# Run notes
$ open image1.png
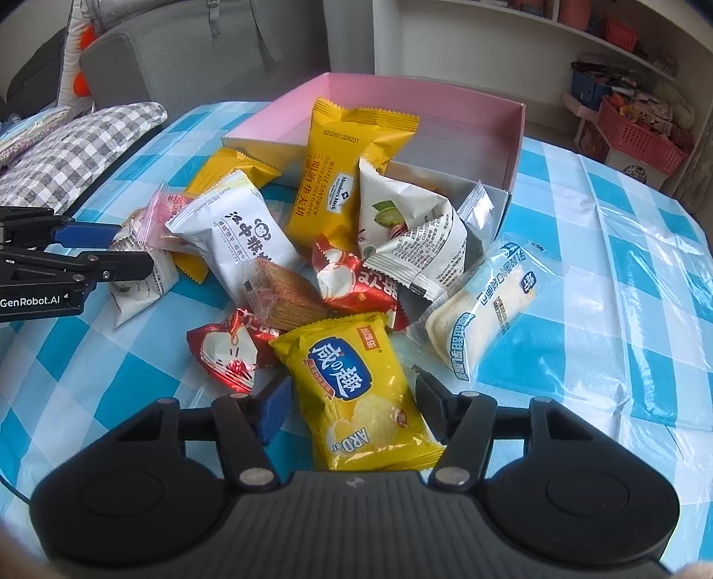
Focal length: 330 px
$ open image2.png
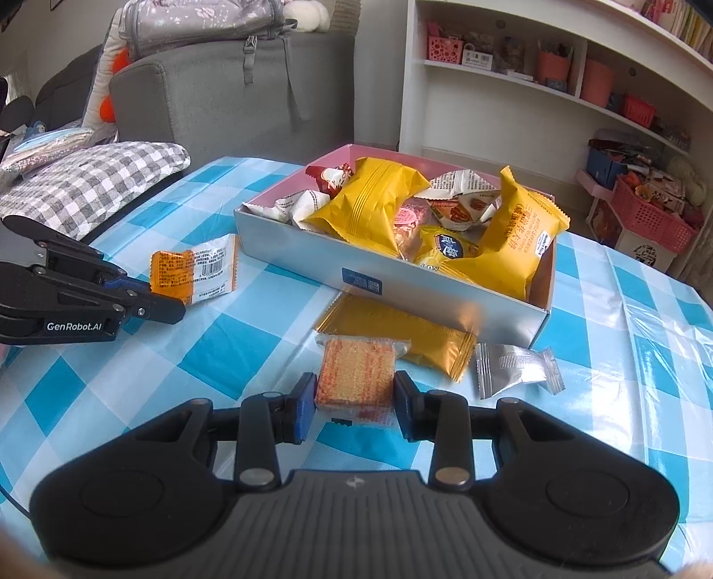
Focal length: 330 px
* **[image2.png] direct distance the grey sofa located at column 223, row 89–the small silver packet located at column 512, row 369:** 61.3 centimeters
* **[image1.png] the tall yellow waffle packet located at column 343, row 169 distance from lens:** 18.2 centimeters
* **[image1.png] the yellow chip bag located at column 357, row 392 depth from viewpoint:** 14.2 centimeters
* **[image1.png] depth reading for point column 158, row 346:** 19.8 centimeters
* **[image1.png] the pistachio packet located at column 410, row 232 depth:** 15.5 centimeters
